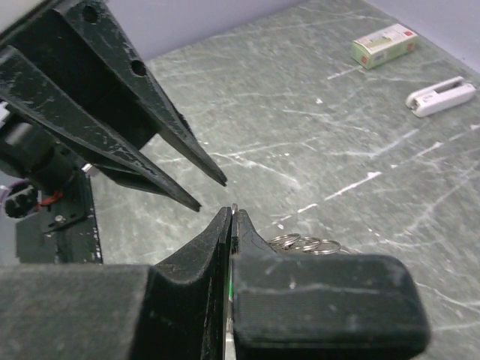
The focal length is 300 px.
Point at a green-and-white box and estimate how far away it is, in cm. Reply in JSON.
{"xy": [384, 45], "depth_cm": 55.5}
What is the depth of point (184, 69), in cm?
65.2
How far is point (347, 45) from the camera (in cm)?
62.7
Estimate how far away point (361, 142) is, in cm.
48.4
